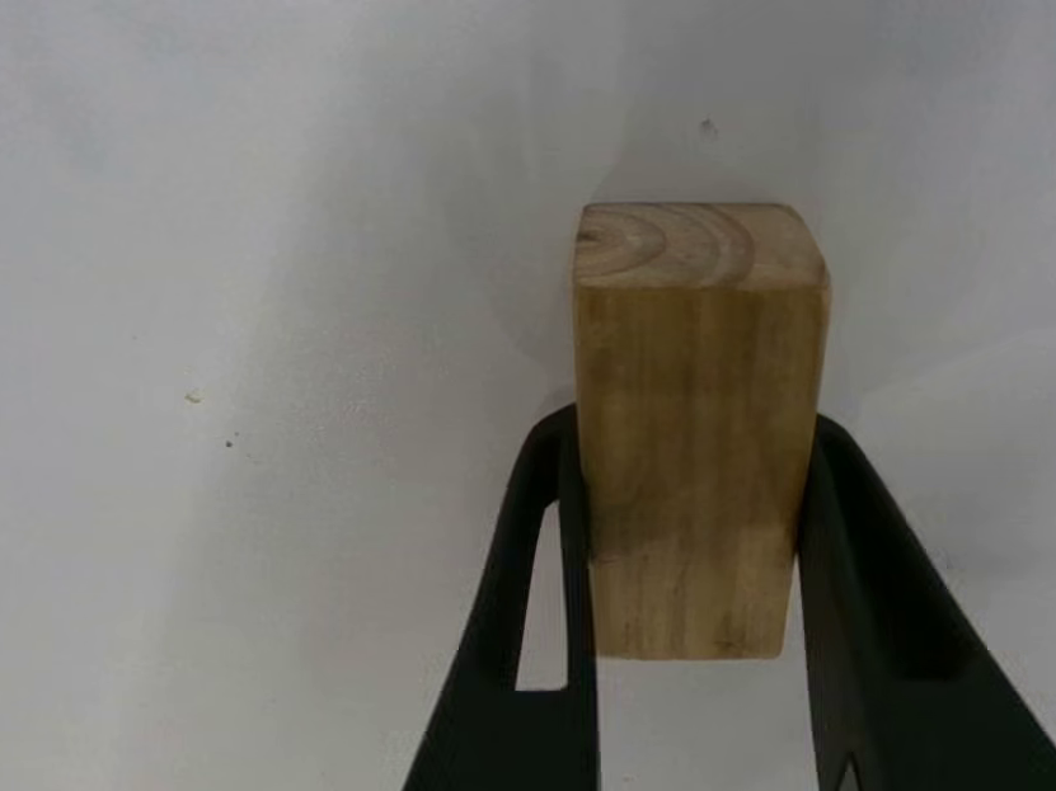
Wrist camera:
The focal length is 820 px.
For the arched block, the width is 29 mm.
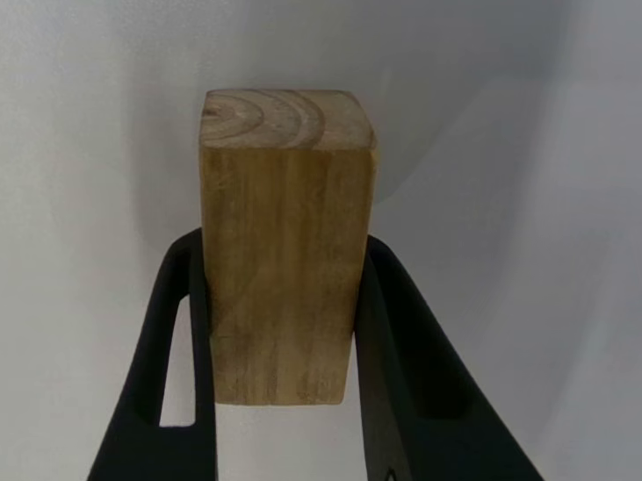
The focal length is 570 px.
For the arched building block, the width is 29 mm.
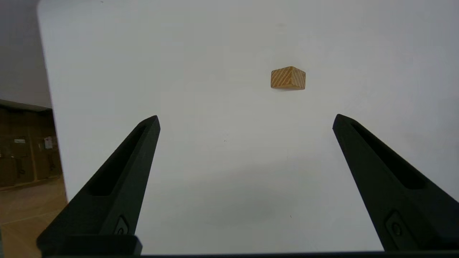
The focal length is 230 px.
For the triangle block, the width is 31 mm.
